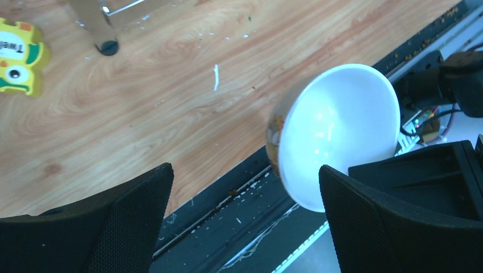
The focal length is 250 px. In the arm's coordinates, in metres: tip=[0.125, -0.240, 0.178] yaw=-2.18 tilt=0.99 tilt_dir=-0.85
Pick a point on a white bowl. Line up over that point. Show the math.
White bowl: pixel (339, 133)
Spot straight below the gripper: (199, 162)
Error right in the picture ~ 0.105 m
Error up in the picture ~ 0.031 m
Picture right, in the arm's axes = (cos(yaw), sin(yaw)) = (cos(-2.18), sin(-2.18)) = (-0.572, -0.820)
Picture up, in the arm's axes = (-sin(yaw), cos(yaw)) = (0.820, -0.572)
Move = error right * picture right + error up * picture up = 0.105 * (-0.572, -0.820) + 0.031 * (0.820, -0.572) = (-0.035, -0.104) m
Target = tip + move = (0.125, -0.240) + (-0.035, -0.104) = (0.090, -0.344) m
Length of the move = sqrt((-0.035)**2 + (-0.104)**2) = 0.110 m
Already lined up (within 0.02 m)? 0.110 >= 0.02, so no
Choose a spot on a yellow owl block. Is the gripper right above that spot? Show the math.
Yellow owl block: pixel (24, 51)
Spot straight below the gripper: (199, 162)
Error right in the picture ~ -0.177 m
Error up in the picture ~ 0.105 m
Picture right, in the arm's axes = (cos(yaw), sin(yaw)) = (cos(-2.18), sin(-2.18)) = (-0.572, -0.820)
Picture up, in the arm's axes = (-sin(yaw), cos(yaw)) = (0.820, -0.572)
Move = error right * picture right + error up * picture up = -0.177 * (-0.572, -0.820) + 0.105 * (0.820, -0.572) = (0.187, 0.085) m
Target = tip + move = (0.125, -0.240) + (0.187, 0.085) = (0.312, -0.155) m
Length of the move = sqrt(0.187**2 + 0.085**2) = 0.205 m
Lined up (within 0.02 m)? 0.205 >= 0.02, so no
